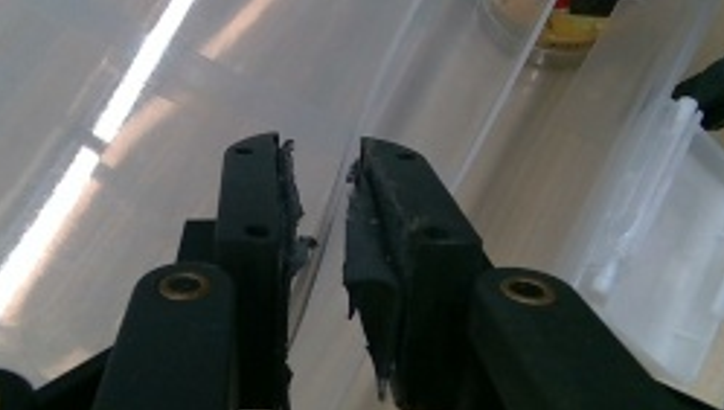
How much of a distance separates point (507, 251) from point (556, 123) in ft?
0.211

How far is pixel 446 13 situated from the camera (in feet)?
0.980

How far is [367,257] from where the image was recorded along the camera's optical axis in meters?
0.091

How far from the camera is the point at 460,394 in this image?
3.36 inches

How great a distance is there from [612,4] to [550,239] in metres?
0.099

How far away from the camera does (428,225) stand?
0.084m

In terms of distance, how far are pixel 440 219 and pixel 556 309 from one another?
1.8 cm

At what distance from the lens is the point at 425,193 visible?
9.3 centimetres

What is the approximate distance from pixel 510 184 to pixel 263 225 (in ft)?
0.716

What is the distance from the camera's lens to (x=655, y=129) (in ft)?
0.625

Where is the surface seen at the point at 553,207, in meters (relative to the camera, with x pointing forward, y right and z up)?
(0.284, 0.080, -0.001)

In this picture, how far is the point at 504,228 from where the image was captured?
28.1cm

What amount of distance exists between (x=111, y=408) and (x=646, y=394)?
0.048m

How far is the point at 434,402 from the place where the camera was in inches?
3.41

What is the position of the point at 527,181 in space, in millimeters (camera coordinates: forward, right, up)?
(288, 70, 11)

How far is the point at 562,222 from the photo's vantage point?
282 mm

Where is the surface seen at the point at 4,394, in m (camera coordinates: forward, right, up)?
(0.056, -0.034, -0.018)
